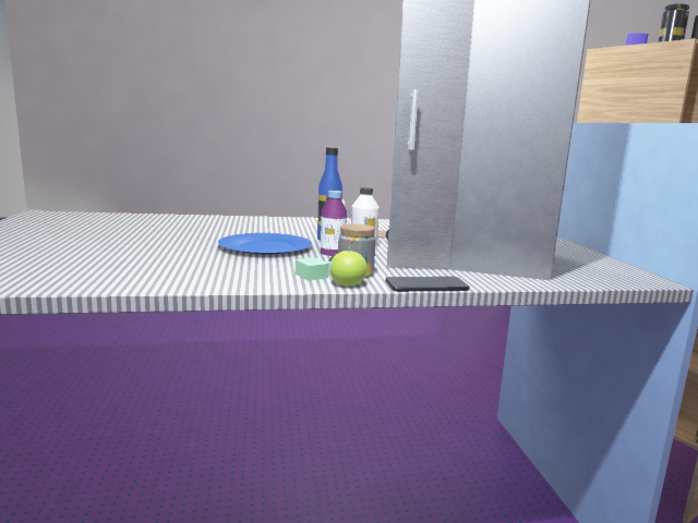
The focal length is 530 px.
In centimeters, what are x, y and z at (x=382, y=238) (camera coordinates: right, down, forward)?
(9.0, -6.3, 140.9)

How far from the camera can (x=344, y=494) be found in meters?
1.558

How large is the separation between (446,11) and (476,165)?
296mm

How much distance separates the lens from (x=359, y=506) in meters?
1.509

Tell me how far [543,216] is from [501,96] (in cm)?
25.4

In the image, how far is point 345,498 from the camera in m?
1.539

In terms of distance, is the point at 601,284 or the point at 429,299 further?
the point at 601,284

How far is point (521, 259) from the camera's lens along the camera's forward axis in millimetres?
1073

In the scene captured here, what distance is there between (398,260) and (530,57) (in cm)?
47.6

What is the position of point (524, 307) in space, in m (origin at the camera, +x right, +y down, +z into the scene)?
(0.605, 0.160, 1.776)

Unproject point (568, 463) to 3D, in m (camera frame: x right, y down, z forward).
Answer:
(0.647, 0.596, 1.503)

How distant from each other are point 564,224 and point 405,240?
688 millimetres

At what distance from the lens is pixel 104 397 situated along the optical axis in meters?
2.074

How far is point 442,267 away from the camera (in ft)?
3.645

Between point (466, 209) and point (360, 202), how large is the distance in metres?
0.270

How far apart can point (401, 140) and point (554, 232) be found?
0.363 metres

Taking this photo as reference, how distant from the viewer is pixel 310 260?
1020 mm

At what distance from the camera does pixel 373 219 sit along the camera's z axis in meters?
1.241

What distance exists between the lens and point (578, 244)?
57.17 inches
